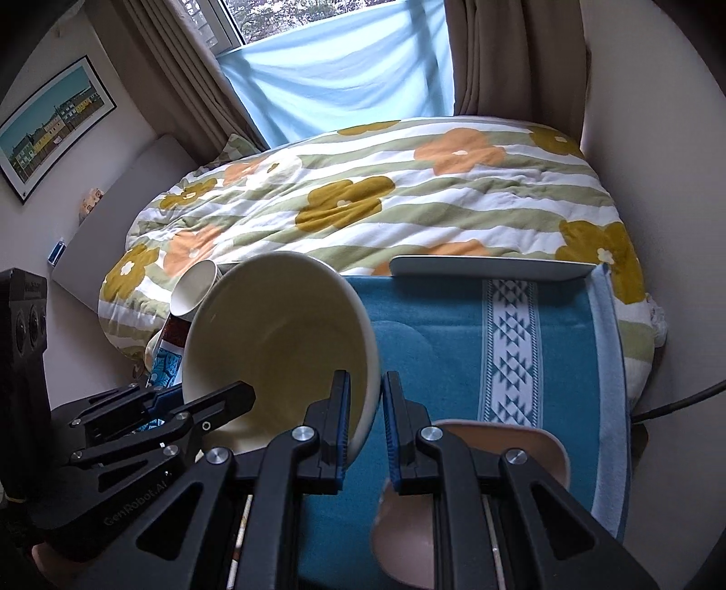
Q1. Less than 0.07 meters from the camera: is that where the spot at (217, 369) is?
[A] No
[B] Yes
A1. [A]

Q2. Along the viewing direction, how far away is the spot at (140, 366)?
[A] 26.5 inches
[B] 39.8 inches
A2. [B]

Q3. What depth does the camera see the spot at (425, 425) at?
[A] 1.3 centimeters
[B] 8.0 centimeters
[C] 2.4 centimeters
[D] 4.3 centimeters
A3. [B]

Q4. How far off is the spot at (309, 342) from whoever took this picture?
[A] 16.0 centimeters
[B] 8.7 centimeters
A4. [A]

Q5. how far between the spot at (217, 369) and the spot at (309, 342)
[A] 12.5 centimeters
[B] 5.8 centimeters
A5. [B]

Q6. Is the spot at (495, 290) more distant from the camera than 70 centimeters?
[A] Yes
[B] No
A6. [B]

